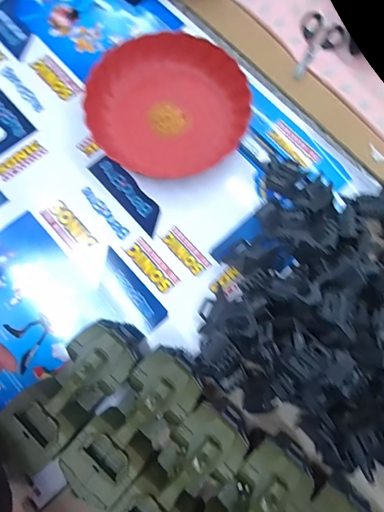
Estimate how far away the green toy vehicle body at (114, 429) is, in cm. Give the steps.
Edge pixels: (188, 356), (74, 495)
Real size across the view ≈ 21.6 cm
Size in the image = √((188 - 74)² + (495 - 356)²) = 180 px
Focal length ≈ 370 px
Distance = focal length · real size / size in the image = 370 · 21.6 / 180 = 44.4 cm
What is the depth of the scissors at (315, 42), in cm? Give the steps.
Edge pixels: (303, 15), (303, 75)
Real size across the view ≈ 10.0 cm
Size in the image = 75 - 15 = 60 px
Distance = focal length · real size / size in the image = 370 · 10.0 / 60 = 61.7 cm
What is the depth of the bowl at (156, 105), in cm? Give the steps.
Edge pixels: (83, 105), (250, 105)
Real size across the view ≈ 26.0 cm
Size in the image = 250 - 83 = 167 px
Distance = focal length · real size / size in the image = 370 · 26.0 / 167 = 57.6 cm
